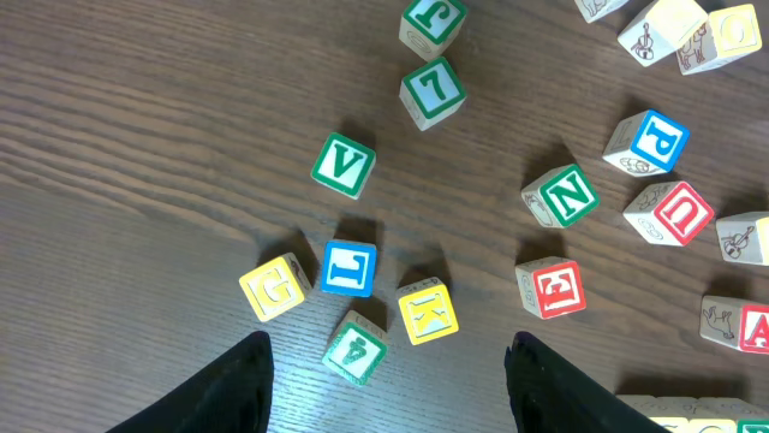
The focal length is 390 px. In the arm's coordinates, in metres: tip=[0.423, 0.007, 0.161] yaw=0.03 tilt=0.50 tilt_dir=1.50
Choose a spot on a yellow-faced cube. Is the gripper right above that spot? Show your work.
Yellow-faced cube: pixel (276, 284)
Going straight down, the gripper lands at: (372, 282)
Offset right in the image ≈ -0.056 m
Offset up in the image ≈ -0.001 m
Image right, in the arm's axes = (cos(yaw), sin(yaw)) = (cos(0.03), sin(0.03)) = (1.000, 0.030)
Image up, in the arm's axes = (-sin(yaw), cos(yaw)) = (-0.030, 1.000)
Move = offset right · image right + offset up · image up = -0.056 · (1.000, 0.030) + (-0.001) · (-0.030, 1.000) = (-0.056, -0.003) m
New position = tip + move = (0.423, 0.007) + (-0.056, -0.003) = (0.367, 0.004) m
Distance to move = √((-0.056)² + (-0.003)²) = 0.056 m
Lined up (within 0.02 m)? 0.056 ≥ 0.02, so no
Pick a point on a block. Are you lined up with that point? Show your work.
Block: pixel (434, 95)
Going straight down, the gripper lands at: (372, 282)
Offset right in the image ≈ 0.035 m
Offset up in the image ≈ 0.113 m
Image right, in the arm's axes = (cos(yaw), sin(yaw)) = (cos(0.03), sin(0.03)) = (1.000, 0.030)
Image up, in the arm's axes = (-sin(yaw), cos(yaw)) = (-0.030, 1.000)
Move = offset right · image right + offset up · image up = 0.035 · (1.000, 0.030) + 0.113 · (-0.030, 1.000) = (0.032, 0.114) m
New position = tip + move = (0.423, 0.007) + (0.032, 0.114) = (0.455, 0.121) m
Distance to move = √(0.032² + 0.114²) = 0.118 m
Lined up (within 0.02 m)? 0.118 ≥ 0.02, so no
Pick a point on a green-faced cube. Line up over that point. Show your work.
Green-faced cube: pixel (561, 199)
Going straight down, the gripper lands at: (372, 282)
Offset right in the image ≈ 0.115 m
Offset up in the image ≈ 0.052 m
Image right, in the arm's axes = (cos(yaw), sin(yaw)) = (cos(0.03), sin(0.03)) = (1.000, 0.030)
Image up, in the arm's axes = (-sin(yaw), cos(yaw)) = (-0.030, 1.000)
Move = offset right · image right + offset up · image up = 0.115 · (1.000, 0.030) + 0.052 · (-0.030, 1.000) = (0.113, 0.055) m
New position = tip + move = (0.423, 0.007) + (0.113, 0.055) = (0.536, 0.062) m
Distance to move = √(0.113² + 0.055²) = 0.126 m
Lined up already (within 0.02 m)? 0.126 ≥ 0.02, so no
